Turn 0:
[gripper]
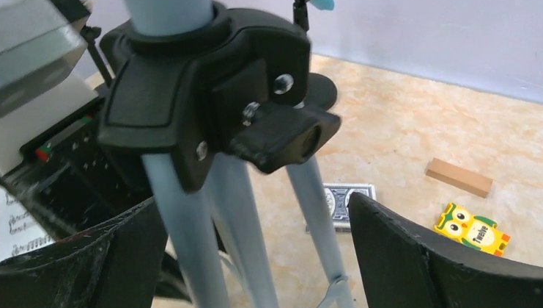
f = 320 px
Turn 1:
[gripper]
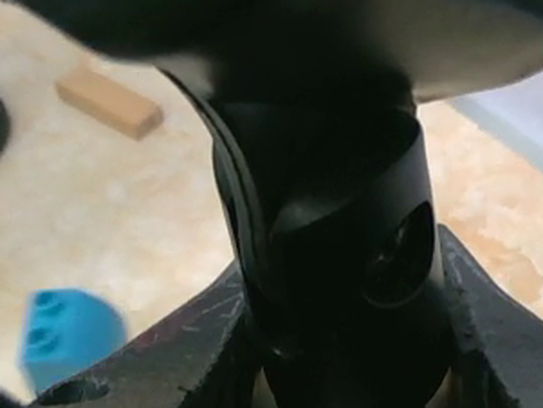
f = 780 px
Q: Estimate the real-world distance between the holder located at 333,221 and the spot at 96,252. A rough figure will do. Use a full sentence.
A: The distance of the holder located at 333,221 from the spot at 96,252 is about 410 mm.
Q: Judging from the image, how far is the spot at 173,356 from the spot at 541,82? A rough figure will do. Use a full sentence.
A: The segment joining the spot at 173,356 and the spot at 541,82 has a length of 468 mm.
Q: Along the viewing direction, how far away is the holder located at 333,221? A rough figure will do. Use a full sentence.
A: The holder located at 333,221 sits 78 mm from the camera.
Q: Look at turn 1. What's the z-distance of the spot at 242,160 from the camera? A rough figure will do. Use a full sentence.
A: Relative to the camera, the spot at 242,160 sits at a depth of 77 mm.
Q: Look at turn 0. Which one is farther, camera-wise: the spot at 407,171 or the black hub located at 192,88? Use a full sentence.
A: Of the spot at 407,171 and the black hub located at 192,88, the camera is farther from the spot at 407,171.
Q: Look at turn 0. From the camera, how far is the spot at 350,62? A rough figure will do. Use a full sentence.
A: Seen from the camera, the spot at 350,62 lies at a depth of 683 mm.
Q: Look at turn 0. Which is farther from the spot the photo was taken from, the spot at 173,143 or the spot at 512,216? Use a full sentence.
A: Of the pair the spot at 173,143 and the spot at 512,216, the one farther out is the spot at 512,216.
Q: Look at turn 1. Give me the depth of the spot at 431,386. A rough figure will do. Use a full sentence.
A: The depth at the spot at 431,386 is 102 mm.
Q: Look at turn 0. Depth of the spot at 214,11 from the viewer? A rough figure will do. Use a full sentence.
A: The photo places the spot at 214,11 at a depth of 117 mm.
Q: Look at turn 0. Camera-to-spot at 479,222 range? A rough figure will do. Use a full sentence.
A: The spot at 479,222 appears at a camera distance of 364 mm.
